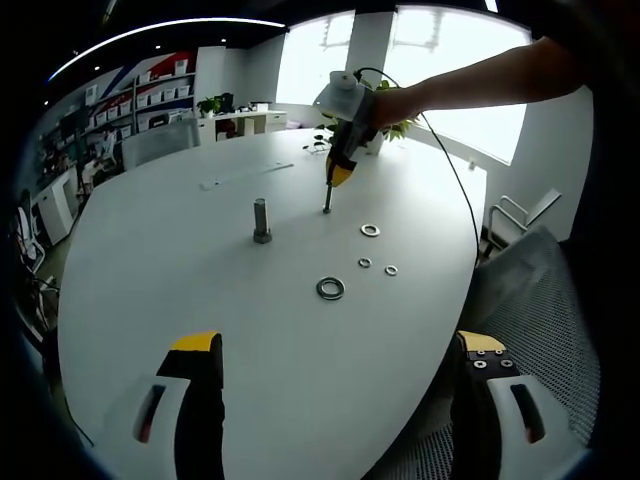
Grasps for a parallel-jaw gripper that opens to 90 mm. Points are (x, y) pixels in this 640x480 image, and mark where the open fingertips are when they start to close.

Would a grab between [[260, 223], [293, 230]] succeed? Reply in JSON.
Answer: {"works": false, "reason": "finger_hits_object"}

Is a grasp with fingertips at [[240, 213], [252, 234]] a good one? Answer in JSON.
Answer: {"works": false, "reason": "slips"}

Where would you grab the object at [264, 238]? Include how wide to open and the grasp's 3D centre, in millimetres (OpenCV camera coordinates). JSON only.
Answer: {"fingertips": [[245, 217], [277, 221]], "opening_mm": 53, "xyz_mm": [-107, -38, 306]}

